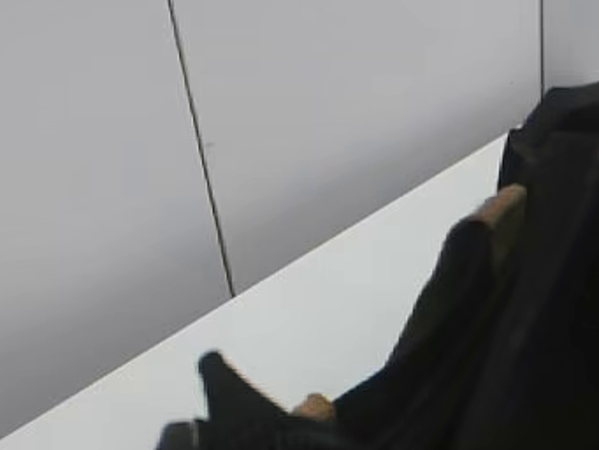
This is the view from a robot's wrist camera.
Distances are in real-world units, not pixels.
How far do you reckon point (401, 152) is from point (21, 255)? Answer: Somewhere around 0.391 m.
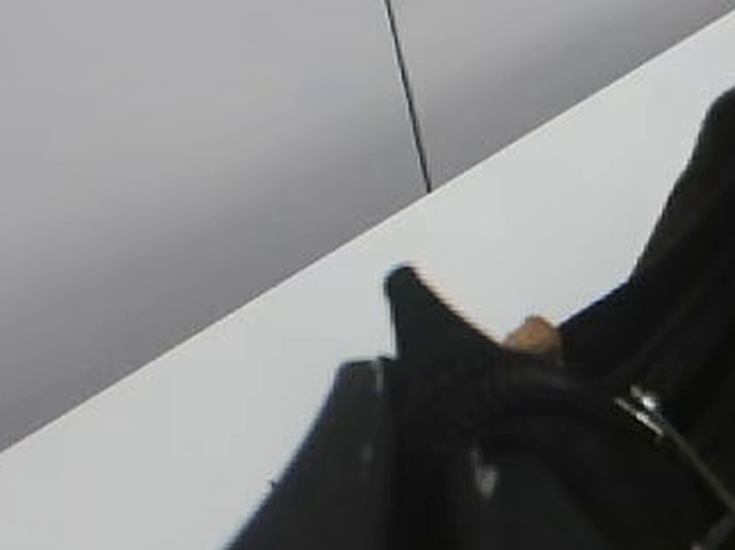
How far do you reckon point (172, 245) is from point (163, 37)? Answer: Somewhere around 0.125 m.
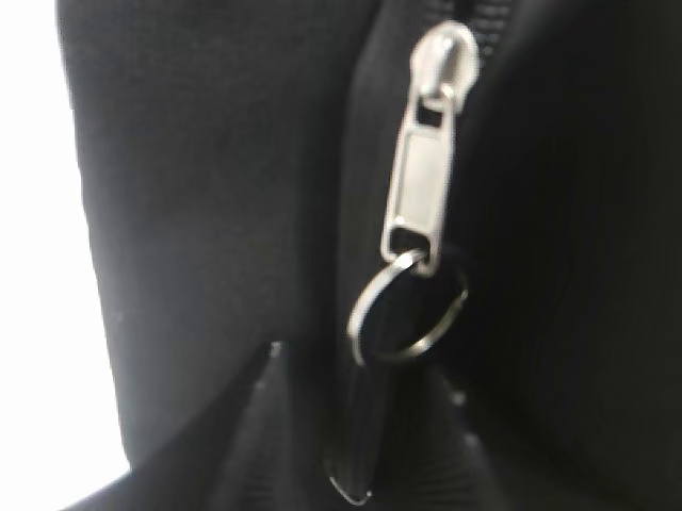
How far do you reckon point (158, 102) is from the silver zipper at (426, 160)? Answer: Somewhere around 0.058 m.
